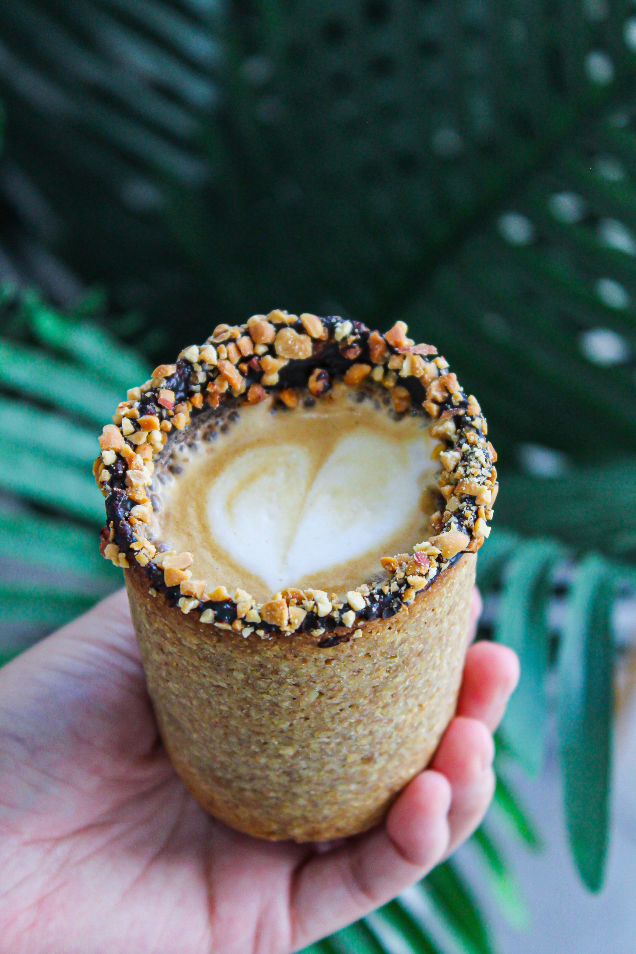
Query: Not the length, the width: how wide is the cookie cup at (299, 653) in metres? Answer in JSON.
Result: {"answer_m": 0.057}
